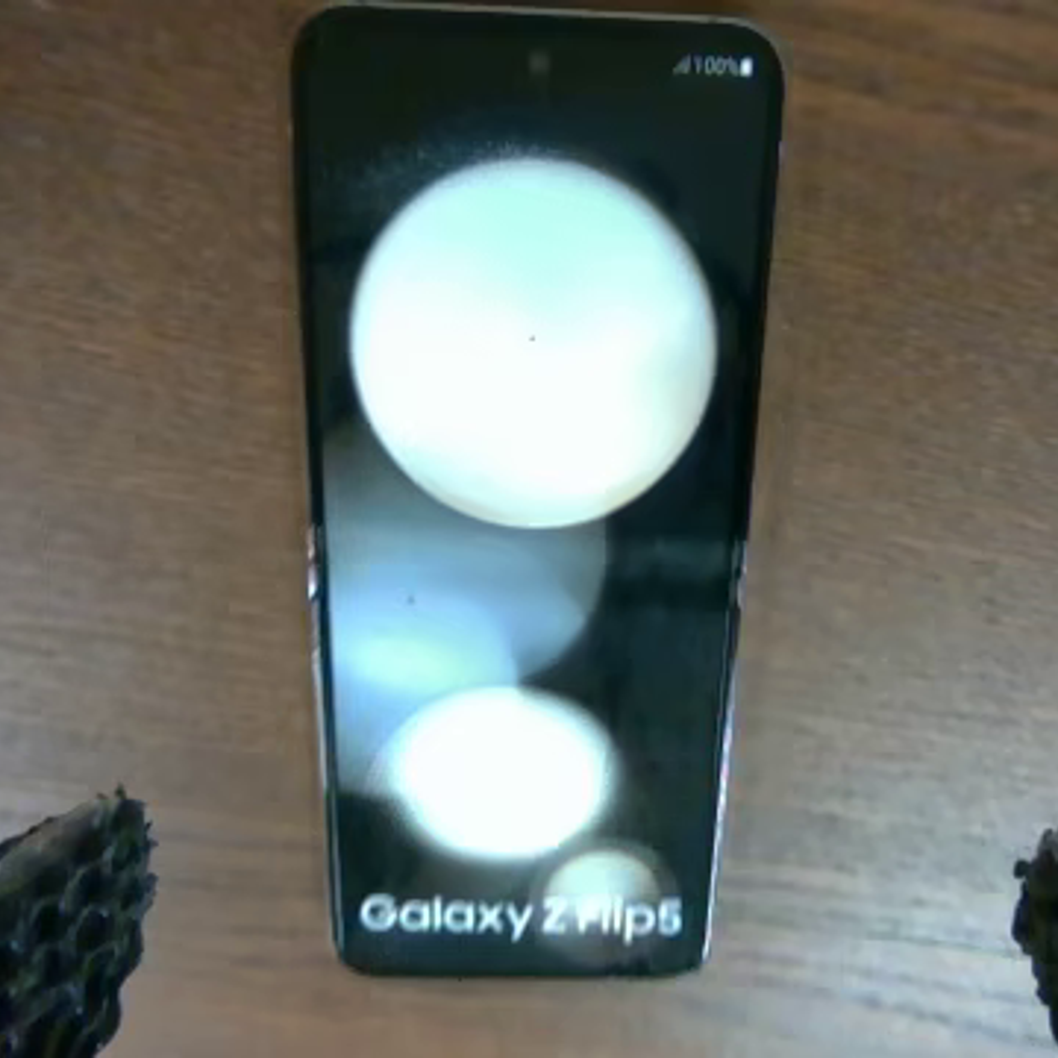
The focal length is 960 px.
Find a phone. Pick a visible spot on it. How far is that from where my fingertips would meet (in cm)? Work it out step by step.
Where the fingertips would meet: pixel (597, 868), depth ≈ 9.5 cm
Phone: pixel (536, 148), depth ≈ 14.0 cm
Ahead = object depth - fingertip depth = 14.0 - 9.5 = 4.5 cm
Right of the fingertips ≈ -0.9 cm
Down from the fingertips ≈ -9.0 cm
Straight-line distance = √(ahead² + right² + down²) = √(4.5² + (-0.9)² + (-9.0)²) = 10.1 cm
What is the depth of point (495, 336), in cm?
14.7
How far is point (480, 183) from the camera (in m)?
0.14
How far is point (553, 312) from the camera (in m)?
0.15
